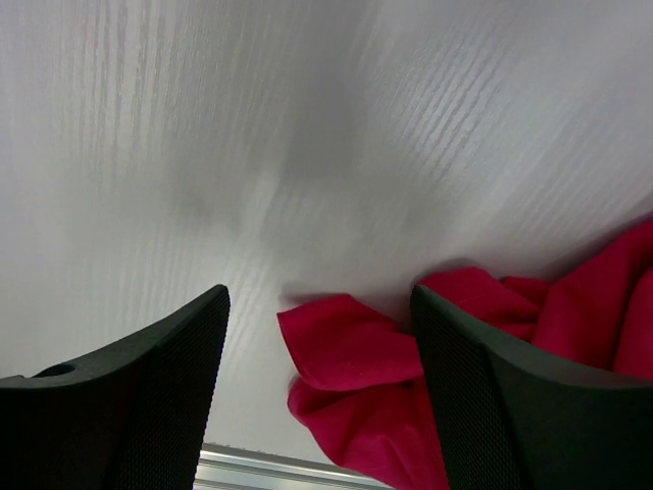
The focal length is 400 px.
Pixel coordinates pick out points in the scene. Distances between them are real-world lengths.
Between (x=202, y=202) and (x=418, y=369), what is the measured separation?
0.116 meters

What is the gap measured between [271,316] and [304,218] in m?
0.059

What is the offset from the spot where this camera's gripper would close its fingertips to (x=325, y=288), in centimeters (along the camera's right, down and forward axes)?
(0.3, 0.1, 4.0)

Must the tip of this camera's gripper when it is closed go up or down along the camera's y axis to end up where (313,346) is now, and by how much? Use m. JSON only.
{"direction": "down", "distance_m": 0.028}

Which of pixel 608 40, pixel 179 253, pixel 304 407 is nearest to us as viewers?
pixel 608 40

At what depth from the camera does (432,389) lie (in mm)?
129

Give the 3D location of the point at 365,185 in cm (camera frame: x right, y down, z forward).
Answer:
(1.5, -2.5, 15.9)

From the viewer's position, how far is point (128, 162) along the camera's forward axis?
0.151 meters

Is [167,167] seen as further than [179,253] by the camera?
No

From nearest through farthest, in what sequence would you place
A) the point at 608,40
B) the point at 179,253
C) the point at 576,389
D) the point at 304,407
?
1. the point at 576,389
2. the point at 608,40
3. the point at 179,253
4. the point at 304,407

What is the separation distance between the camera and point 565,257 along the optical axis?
0.600 ft

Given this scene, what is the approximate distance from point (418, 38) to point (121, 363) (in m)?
0.126

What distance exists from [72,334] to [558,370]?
8.55 inches

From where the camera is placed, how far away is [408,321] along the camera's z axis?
0.669 ft

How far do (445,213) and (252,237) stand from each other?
0.082 metres

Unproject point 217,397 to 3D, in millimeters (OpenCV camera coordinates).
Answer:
(-65, 89, 236)

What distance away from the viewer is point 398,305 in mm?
198

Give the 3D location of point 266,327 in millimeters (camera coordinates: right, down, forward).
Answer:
(-31, 41, 204)

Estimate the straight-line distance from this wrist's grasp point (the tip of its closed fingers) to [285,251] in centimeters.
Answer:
3.5

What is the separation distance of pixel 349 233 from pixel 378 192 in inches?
0.88

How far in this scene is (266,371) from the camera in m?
0.223

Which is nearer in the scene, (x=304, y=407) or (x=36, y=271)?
(x=36, y=271)

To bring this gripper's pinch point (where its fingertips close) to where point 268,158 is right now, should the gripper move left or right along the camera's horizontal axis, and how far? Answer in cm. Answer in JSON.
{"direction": "left", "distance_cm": 1.9}

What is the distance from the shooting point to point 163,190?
15.8cm

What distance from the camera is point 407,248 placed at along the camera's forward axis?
178mm

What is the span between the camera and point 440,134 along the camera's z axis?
0.486 ft

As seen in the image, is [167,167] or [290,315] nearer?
[167,167]
